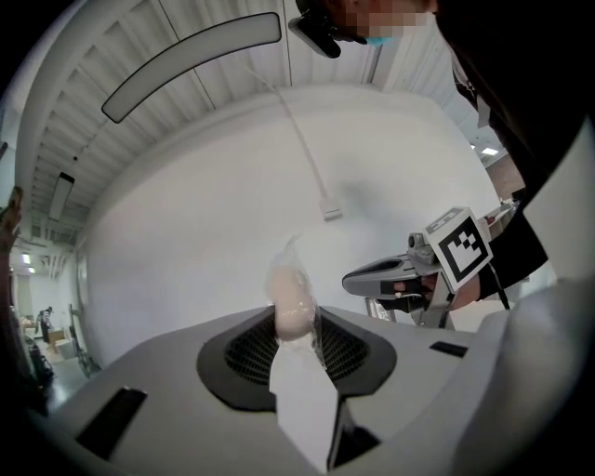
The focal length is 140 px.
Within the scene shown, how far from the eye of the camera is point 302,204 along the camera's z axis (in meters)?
0.653

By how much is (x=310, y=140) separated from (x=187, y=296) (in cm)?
111.0

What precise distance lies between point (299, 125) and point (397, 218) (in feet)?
2.607

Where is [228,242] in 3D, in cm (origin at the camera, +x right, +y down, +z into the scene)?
(-31.9, 1.5, 64.6)

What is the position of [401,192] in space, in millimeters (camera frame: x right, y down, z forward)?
(581, -251, 633)

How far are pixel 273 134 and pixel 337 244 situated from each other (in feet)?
2.491

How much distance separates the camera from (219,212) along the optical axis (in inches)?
26.62

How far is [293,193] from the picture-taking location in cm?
66.5

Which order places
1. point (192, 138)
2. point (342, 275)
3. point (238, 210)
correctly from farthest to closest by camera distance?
point (192, 138) > point (238, 210) > point (342, 275)

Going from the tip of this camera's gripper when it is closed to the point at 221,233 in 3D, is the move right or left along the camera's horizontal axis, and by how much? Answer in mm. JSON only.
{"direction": "left", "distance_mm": 368}

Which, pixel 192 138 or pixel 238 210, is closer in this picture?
pixel 238 210

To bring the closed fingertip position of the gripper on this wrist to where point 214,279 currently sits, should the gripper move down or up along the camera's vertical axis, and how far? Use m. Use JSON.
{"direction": "down", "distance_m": 0.145}

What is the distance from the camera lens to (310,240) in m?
0.622

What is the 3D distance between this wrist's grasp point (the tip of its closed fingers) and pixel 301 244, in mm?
512

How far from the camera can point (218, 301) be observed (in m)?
0.602

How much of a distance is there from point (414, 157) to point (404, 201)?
0.381m

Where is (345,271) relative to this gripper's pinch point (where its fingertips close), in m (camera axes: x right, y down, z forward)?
(0.218, 0.092, 0.478)

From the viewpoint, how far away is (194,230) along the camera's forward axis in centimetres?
67.1

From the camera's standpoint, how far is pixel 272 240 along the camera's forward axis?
2.078ft

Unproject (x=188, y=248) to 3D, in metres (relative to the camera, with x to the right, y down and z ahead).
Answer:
(-0.572, 0.052, 0.656)

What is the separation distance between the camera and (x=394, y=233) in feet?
1.965

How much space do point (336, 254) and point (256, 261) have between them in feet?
1.183

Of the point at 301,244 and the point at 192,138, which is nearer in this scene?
the point at 301,244

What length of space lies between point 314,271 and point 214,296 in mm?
500

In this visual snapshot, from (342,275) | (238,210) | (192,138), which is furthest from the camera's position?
(192,138)

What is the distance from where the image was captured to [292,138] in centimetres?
73.0
